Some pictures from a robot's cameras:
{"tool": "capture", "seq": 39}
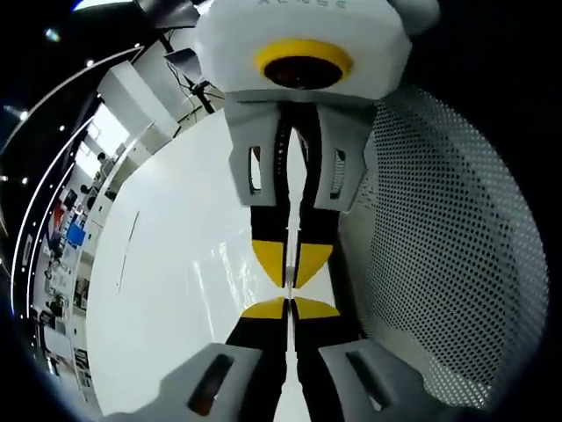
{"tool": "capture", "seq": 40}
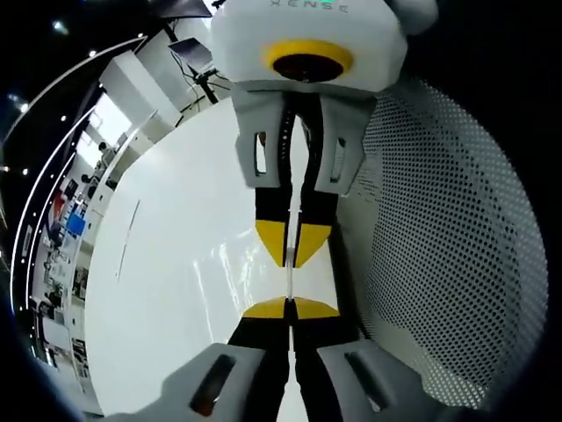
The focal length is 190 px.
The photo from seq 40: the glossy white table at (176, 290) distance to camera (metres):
0.26
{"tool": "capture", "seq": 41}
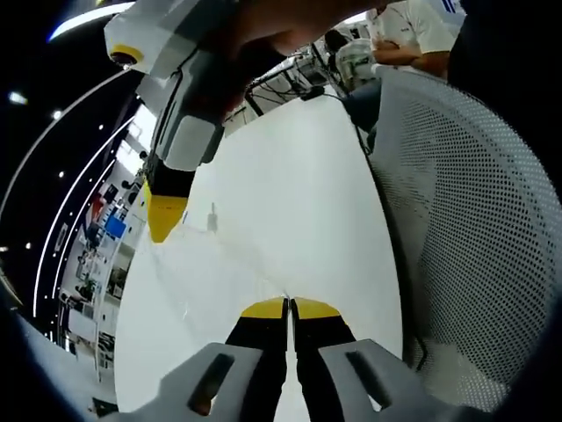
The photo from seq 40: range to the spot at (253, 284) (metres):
0.22
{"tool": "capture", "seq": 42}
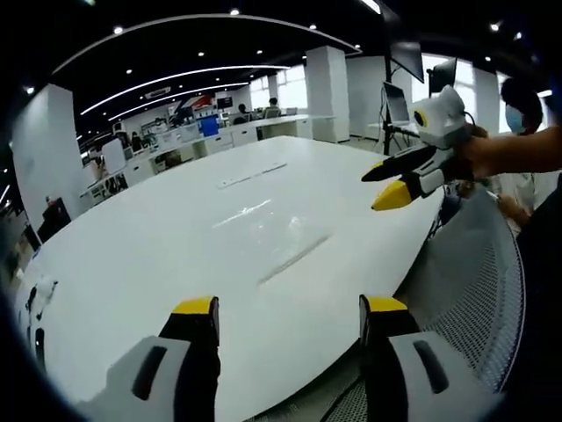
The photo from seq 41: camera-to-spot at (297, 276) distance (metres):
0.26
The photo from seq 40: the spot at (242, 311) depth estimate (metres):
0.21
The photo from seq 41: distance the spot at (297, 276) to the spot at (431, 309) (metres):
0.19
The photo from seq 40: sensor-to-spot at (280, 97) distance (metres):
0.08
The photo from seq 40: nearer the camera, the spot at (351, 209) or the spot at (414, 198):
spot at (414, 198)
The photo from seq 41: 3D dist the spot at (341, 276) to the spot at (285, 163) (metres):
0.30
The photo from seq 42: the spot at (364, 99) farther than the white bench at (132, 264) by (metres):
3.78
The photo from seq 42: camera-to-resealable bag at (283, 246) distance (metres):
0.35
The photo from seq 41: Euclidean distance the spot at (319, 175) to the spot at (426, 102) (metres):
0.24
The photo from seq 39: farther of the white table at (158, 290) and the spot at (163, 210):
spot at (163, 210)
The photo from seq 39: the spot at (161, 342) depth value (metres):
0.22
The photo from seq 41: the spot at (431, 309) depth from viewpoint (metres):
0.14
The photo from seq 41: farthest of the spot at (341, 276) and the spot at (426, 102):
spot at (341, 276)
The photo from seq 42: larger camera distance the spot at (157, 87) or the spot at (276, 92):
spot at (276, 92)
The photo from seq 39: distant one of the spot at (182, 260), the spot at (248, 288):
spot at (182, 260)
